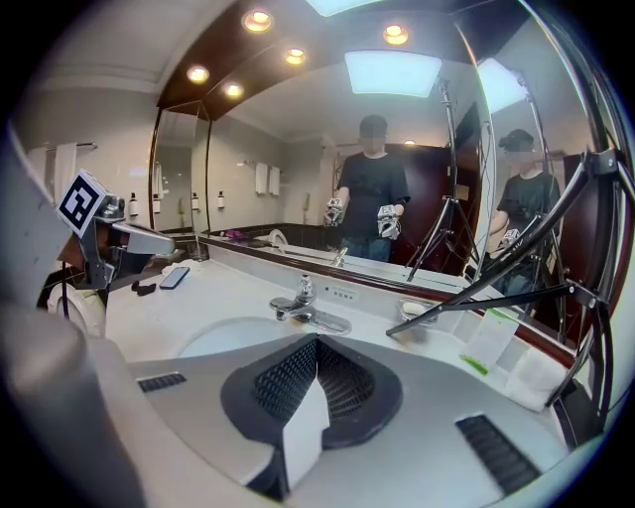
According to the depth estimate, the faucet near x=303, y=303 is 0.38 m from the camera.
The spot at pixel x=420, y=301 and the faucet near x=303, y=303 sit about 0.32 m from each other.
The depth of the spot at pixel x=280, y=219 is 2.13 m.
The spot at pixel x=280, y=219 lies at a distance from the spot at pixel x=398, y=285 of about 2.02 m.
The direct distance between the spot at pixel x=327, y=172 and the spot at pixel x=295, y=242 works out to 1.15 m.
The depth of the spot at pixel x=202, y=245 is 0.81 m.
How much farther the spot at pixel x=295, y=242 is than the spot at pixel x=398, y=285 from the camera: 1.87 m.
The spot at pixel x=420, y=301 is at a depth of 0.35 m.
